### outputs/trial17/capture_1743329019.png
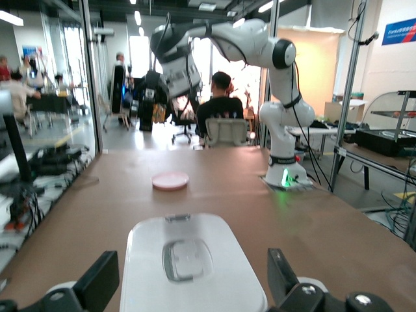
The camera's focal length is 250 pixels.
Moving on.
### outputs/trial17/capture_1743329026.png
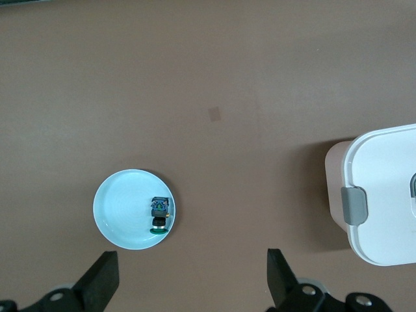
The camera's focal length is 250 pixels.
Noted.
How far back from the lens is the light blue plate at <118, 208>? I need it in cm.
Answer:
It's roughly 58 cm from the lens.
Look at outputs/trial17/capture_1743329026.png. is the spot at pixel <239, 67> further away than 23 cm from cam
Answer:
yes
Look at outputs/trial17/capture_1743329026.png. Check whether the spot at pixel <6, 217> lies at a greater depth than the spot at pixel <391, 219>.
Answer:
yes
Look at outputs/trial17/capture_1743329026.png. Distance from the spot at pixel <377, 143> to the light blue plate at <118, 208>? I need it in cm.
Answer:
About 53 cm.
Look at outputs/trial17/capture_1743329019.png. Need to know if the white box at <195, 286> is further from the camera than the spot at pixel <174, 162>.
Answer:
no
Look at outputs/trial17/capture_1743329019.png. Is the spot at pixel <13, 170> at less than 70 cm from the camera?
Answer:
no
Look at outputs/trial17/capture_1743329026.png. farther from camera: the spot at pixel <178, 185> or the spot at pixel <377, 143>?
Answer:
The spot at pixel <178, 185> is further.
